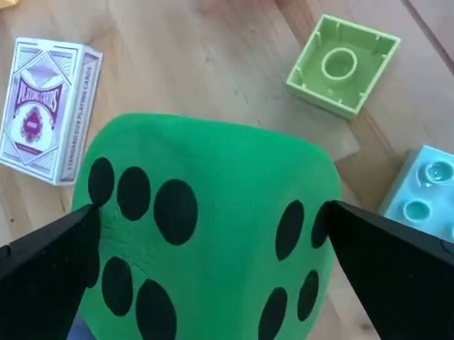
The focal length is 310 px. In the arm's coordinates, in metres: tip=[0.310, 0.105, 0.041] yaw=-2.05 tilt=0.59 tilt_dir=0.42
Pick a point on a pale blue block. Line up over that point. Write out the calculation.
Pale blue block: at (441, 198)
Going straight down, the gripper lands at: (222, 220)
Error right in the image ≈ 0.070 m
Error up in the image ≈ 0.007 m
Image right, in the arm's axes = (cos(yaw), sin(yaw)) = (cos(-2.05), sin(-2.05)) = (-0.461, -0.887)
Image up, in the arm's axes = (-sin(yaw), cos(yaw)) = (0.887, -0.461)
Move = error right × image right + error up × image up = 0.070 × (-0.461, -0.887) + 0.007 × (0.887, -0.461) = (-0.026, -0.065) m
New position = tip + move = (0.310, 0.105) + (-0.026, -0.065) = (0.284, 0.040) m
Distance to move = √((-0.026)² + (-0.065)²) = 0.070 m
Already lined up (within 0.02 m)? 0.070 ≥ 0.02, so no
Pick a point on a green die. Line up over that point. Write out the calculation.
Green die: at (209, 189)
Going straight down, the gripper lands at: (222, 220)
Error right in the image ≈ 0.009 m, ignoring height (the point only appears left of the landing spot because of the viewpoint)
Error up in the image ≈ 0.014 m
Image right, in the arm's axes = (cos(yaw), sin(yaw)) = (cos(-2.05), sin(-2.05)) = (-0.461, -0.887)
Image up, in the arm's axes = (-sin(yaw), cos(yaw)) = (0.887, -0.461)
Move = error right × image right + error up × image up = 0.009 × (-0.461, -0.887) + 0.014 × (0.887, -0.461) = (0.008, -0.014) m
New position = tip + move = (0.310, 0.105) + (0.008, -0.014) = (0.318, 0.091) m
Distance to move = √(0.008² + (-0.014)²) = 0.016 m
Already lined up (within 0.02 m)? 0.016 < 0.02, so yes
